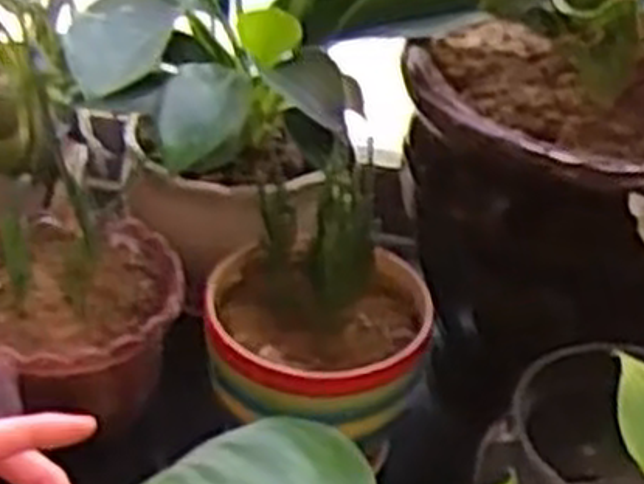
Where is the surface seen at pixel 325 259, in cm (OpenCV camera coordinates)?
(0.2, 1.0, 66.6)

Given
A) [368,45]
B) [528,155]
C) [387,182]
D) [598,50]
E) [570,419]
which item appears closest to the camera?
[598,50]

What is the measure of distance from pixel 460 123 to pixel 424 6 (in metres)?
0.126

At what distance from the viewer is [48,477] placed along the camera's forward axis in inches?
19.36

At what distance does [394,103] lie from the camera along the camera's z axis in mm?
919

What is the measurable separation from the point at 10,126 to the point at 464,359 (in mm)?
331

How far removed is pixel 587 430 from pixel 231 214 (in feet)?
0.887

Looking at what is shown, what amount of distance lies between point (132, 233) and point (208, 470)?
1.198 feet

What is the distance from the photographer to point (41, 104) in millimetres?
772

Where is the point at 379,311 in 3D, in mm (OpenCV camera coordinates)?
(36, 43, 740)

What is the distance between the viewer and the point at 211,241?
0.816 metres

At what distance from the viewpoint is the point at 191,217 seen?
80.9 centimetres

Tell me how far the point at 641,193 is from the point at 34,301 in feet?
1.177

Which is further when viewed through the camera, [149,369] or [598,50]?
[149,369]

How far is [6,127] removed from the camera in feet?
2.535

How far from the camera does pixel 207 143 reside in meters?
0.708

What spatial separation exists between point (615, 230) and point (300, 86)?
0.211 m

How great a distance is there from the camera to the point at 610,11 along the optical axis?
564mm

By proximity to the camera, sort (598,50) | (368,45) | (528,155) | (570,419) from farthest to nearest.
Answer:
(368,45), (570,419), (528,155), (598,50)

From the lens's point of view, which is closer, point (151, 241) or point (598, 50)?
point (598, 50)

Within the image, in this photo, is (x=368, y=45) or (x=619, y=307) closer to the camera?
(x=619, y=307)

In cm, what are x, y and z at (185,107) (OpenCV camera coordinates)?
(-8.2, -8.1, 73.5)

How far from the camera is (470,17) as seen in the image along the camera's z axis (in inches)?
29.80
